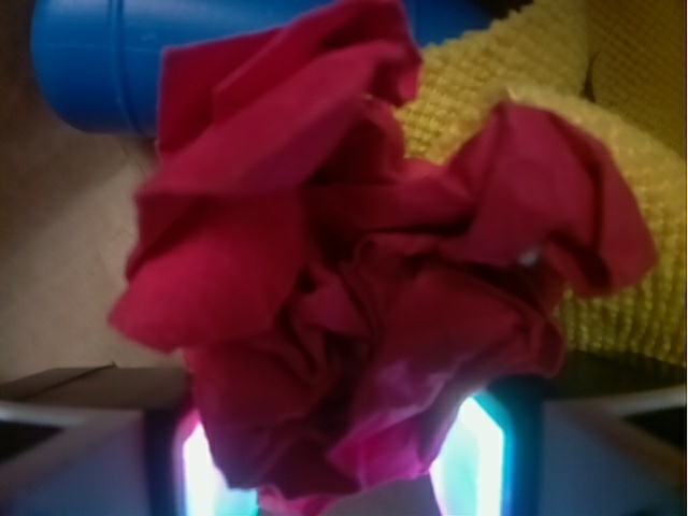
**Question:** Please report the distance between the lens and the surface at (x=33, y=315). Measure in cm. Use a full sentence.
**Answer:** Looking through the camera, the surface at (x=33, y=315) is about 8.2 centimetres away.

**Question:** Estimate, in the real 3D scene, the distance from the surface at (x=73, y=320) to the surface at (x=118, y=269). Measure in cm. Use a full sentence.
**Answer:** The Euclidean distance from the surface at (x=73, y=320) to the surface at (x=118, y=269) measures 1.7 centimetres.

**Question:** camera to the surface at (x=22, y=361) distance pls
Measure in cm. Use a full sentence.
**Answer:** Seen from the camera, the surface at (x=22, y=361) lies at a depth of 7.9 centimetres.

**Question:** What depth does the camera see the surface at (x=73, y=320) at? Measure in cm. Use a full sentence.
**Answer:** From where the picture was taken, the surface at (x=73, y=320) is about 8.2 centimetres away.

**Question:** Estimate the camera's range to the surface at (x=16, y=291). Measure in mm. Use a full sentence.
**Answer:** The distance between the lens and the surface at (x=16, y=291) is 82 millimetres.

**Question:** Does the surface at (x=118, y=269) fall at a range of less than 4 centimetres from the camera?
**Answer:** nope

